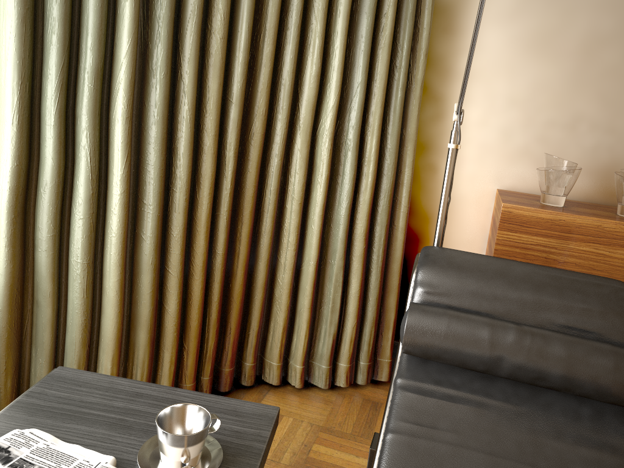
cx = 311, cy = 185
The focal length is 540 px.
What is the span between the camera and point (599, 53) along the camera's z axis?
7.20 feet

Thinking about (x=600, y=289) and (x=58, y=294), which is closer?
(x=600, y=289)

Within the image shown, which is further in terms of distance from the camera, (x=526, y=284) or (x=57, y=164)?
(x=57, y=164)

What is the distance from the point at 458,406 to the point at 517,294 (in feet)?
1.09

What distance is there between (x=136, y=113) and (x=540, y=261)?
58.5 inches

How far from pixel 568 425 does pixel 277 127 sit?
4.22ft

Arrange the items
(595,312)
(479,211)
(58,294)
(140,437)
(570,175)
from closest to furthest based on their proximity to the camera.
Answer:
(140,437), (595,312), (58,294), (570,175), (479,211)

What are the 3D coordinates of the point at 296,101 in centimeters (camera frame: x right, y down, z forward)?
(-6, -32, 203)

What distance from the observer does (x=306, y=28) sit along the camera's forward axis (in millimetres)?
1967

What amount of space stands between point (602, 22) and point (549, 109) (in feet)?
1.29

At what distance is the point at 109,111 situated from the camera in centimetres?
165

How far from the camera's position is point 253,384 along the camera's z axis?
7.29 feet

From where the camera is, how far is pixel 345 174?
2.11 metres

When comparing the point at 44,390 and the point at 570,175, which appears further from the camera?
the point at 570,175

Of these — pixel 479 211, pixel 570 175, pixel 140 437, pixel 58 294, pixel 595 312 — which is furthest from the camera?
pixel 479 211

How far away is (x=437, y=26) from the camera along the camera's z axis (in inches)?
92.8

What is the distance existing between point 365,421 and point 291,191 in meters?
0.92

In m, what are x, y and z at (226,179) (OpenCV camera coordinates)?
(-0.30, -0.02, 1.89)

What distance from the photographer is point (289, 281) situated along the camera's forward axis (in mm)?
2122

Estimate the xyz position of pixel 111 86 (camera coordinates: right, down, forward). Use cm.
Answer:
(-61, -30, 164)

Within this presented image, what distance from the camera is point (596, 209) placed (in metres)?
2.06

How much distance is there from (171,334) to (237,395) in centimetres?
46

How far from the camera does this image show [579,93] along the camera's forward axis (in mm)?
2231
